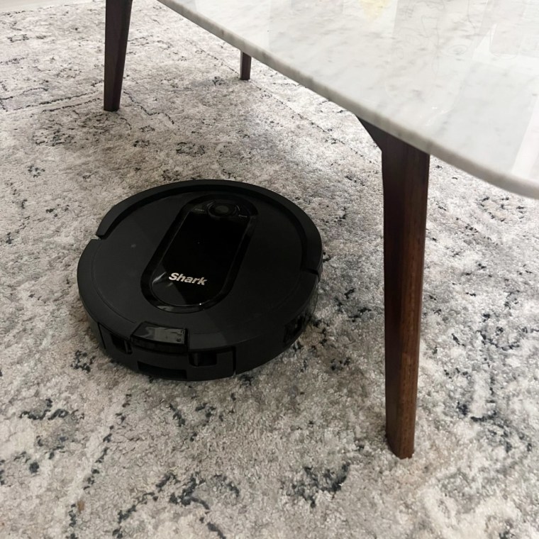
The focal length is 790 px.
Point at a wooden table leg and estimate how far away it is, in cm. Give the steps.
Pixel: (402, 280)
Opposite edges: (402, 141), (402, 456)
Size in pixels = 456 - 141 = 315 px
Physical size ≈ 33.9 cm
Distance = focal length × physical size / size in pixels = 790 × 33.9 / 315 = 85.0 cm
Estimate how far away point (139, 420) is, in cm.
97.5
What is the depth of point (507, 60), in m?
0.841
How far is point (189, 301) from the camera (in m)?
1.018
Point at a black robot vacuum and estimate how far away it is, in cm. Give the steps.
Pixel: (201, 278)
Opposite edges: (81, 299), (320, 257)
Size in pixels = √((320 - 81)² + (299 - 257)²) = 243 px
Physical size ≈ 32.0 cm
Distance = focal length × physical size / size in pixels = 790 × 32.0 / 243 = 104.0 cm
